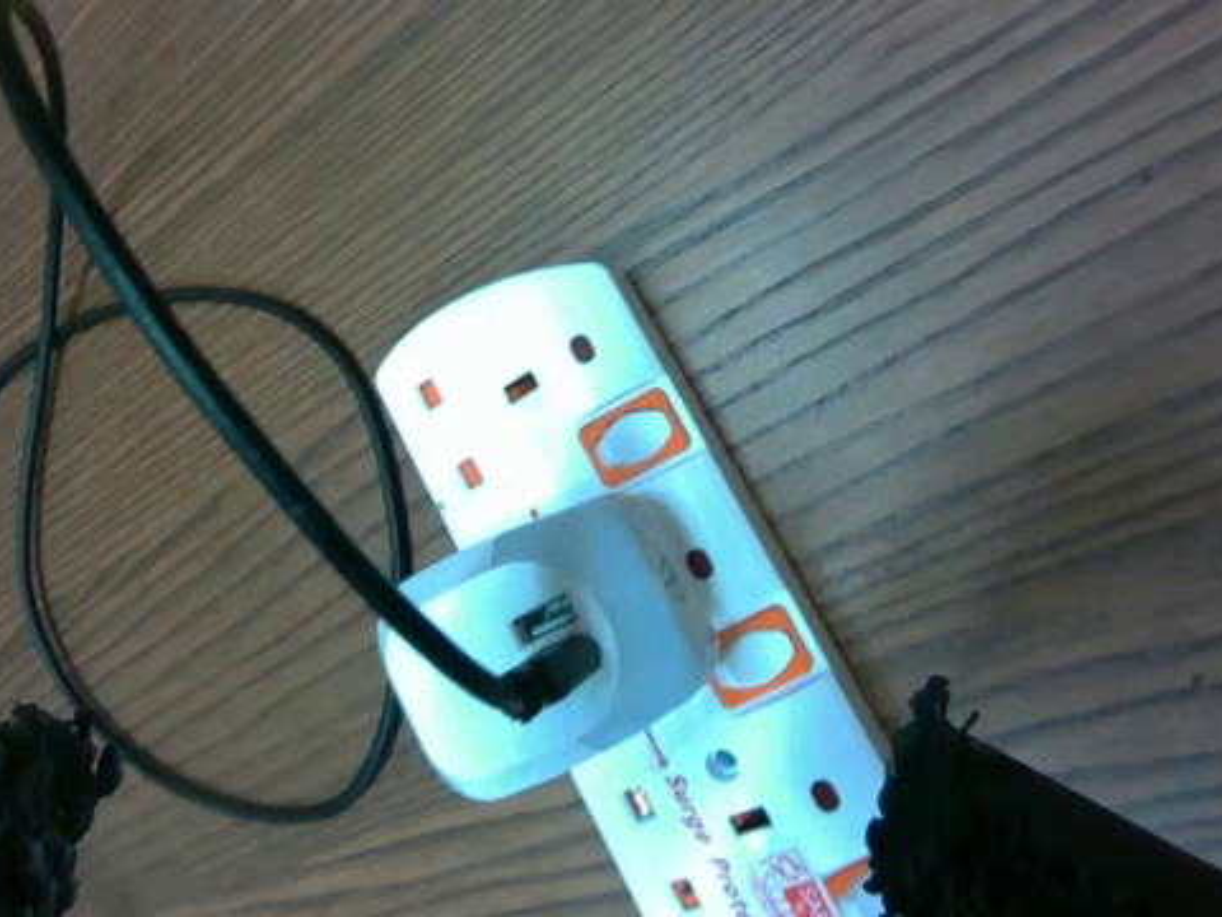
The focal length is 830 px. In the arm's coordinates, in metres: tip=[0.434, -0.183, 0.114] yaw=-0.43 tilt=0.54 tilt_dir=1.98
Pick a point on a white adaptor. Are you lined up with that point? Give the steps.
White adaptor: pixel (719, 755)
Where the gripper would land: (634, 621)
Error right in the picture ~ 0.010 m
Error up in the picture ~ -0.037 m
Picture right, in the arm's axes = (cos(yaw), sin(yaw)) = (cos(-0.43), sin(-0.43)) = (0.909, -0.417)
Picture up, in the arm's axes = (-sin(yaw), cos(yaw)) = (0.417, 0.909)
Move = error right * picture right + error up * picture up = 0.010 * (0.909, -0.417) + (-0.037) * (0.417, 0.909) = (-0.006, -0.038) m
Goal = tip + move = (0.434, -0.183) + (-0.006, -0.038) = (0.428, -0.221) m
Length of the move = sqrt((-0.006)**2 + (-0.038)**2) = 0.038 m
Lined up (within 0.02 m)? 0.038 >= 0.02, so no
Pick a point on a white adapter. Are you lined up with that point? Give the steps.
White adapter: pixel (579, 574)
Where the gripper would land: (634, 621)
Error right in the picture ~ -0.011 m
Error up in the picture ~ 0.008 m
Picture right, in the arm's axes = (cos(yaw), sin(yaw)) = (cos(-0.43), sin(-0.43)) = (0.909, -0.417)
Picture up, in the arm's axes = (-sin(yaw), cos(yaw)) = (0.417, 0.909)
Move = error right * picture right + error up * picture up = -0.011 * (0.909, -0.417) + 0.008 * (0.417, 0.909) = (-0.007, 0.012) m
Goal = tip + move = (0.434, -0.183) + (-0.007, 0.012) = (0.427, -0.171) m
Length of the move = sqrt((-0.007)**2 + 0.012**2) = 0.014 m
Lined up (within 0.02 m)? 0.014 < 0.02, so yes
